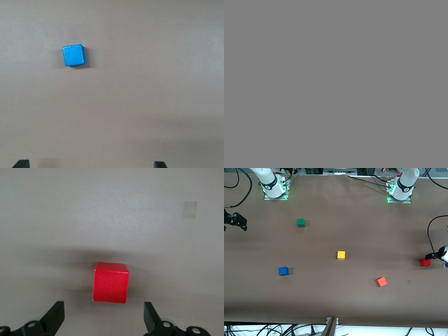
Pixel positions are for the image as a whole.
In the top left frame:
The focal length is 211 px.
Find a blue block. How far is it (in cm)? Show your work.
Pixel: (74, 55)
Opposite edges: (63, 57), (85, 54)
Apparent size = sqrt((85 - 63)^2 + (57 - 54)^2) = 22 px
Physical size: about 5.7 cm
Distance = focal length * physical size / apparent size = 211 * 5.7 / 22 = 54.7 cm
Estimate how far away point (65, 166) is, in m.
0.61
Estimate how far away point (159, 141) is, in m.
0.60
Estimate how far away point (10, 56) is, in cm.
57.7
